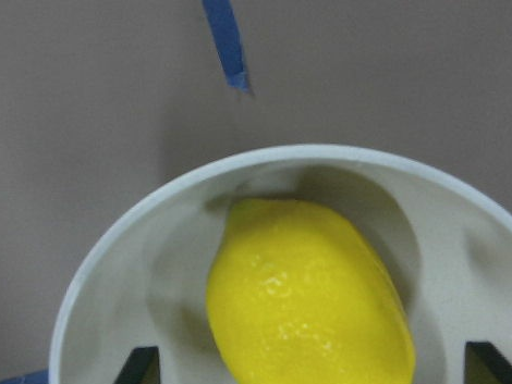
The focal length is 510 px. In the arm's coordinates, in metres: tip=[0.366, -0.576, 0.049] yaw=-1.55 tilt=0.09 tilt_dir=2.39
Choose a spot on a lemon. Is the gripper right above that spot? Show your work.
Lemon: at (308, 316)
Going straight down, the gripper lands at: (308, 356)
Offset right in the image ≈ 0.000 m
Offset up in the image ≈ 0.019 m
Image right, in the arm's axes = (cos(yaw), sin(yaw)) = (cos(-1.55), sin(-1.55)) = (0.021, -1.000)
Image up, in the arm's axes = (-sin(yaw), cos(yaw)) = (1.000, 0.021)
Move = offset right × image right + offset up × image up = 0.000 × (0.021, -1.000) + 0.019 × (1.000, 0.021) = (0.019, 0.000) m
New position = tip + move = (0.366, -0.576) + (0.019, 0.000) = (0.385, -0.576) m
Length of the move = √(0.019² + 0.000²) = 0.019 m
Lined up (within 0.02 m)? 0.019 < 0.02, so yes
